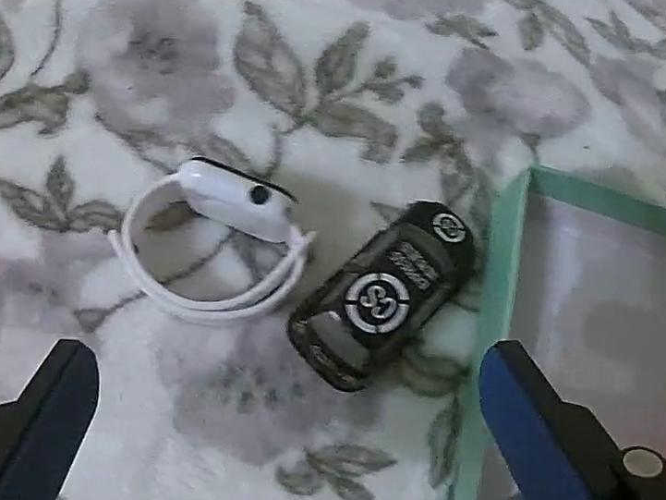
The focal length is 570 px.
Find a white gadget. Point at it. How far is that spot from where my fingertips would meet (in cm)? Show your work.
Where the fingertips would meet: at (283, 344), depth ≈ 13.1 cm
White gadget: at (223, 193), depth ≈ 17.1 cm
Forward = object depth − fingertip depth = 17.1 − 13.1 = 4.0 cm
Right of the fingertips ≈ -1.8 cm
Down from the fingertips ≈ -3.6 cm
Straight-line distance = √(forward² + right² + down²) = √(4.0² + (-1.8)² + (-3.6)²) = 5.7 cm
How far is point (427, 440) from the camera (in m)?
0.173
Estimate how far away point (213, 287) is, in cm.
18.7
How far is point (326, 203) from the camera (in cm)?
20.5
